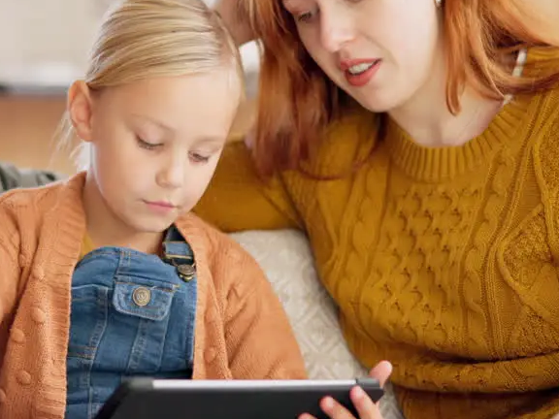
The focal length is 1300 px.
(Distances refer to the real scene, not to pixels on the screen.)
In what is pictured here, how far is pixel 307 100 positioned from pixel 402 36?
0.72ft

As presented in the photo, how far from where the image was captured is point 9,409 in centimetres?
144

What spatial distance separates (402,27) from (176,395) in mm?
584

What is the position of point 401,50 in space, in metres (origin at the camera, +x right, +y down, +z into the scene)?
(0.15, -0.19, 1.57)

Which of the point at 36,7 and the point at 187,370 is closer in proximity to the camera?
the point at 187,370

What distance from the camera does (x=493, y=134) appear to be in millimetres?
1603

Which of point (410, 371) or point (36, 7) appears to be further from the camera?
point (36, 7)

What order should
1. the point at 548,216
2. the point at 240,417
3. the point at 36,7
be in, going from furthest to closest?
the point at 36,7 > the point at 548,216 > the point at 240,417

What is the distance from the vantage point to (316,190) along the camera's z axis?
67.9 inches

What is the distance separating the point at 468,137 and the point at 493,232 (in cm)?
14

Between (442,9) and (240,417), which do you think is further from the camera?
(442,9)

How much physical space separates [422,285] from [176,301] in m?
0.32

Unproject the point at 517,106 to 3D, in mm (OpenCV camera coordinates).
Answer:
(290, -126, 1605)

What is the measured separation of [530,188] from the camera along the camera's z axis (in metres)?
1.55

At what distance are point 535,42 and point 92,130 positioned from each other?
1.90 ft

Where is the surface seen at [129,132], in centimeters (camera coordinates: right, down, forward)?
(-17, -9, 144)

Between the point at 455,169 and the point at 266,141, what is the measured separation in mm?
263

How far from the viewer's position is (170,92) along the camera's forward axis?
1427mm

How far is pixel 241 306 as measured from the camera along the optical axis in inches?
62.1

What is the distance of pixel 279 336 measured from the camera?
5.18 feet

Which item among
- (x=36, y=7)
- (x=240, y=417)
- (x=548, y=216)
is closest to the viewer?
(x=240, y=417)

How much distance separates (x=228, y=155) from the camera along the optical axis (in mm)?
1792

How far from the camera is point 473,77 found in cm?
162
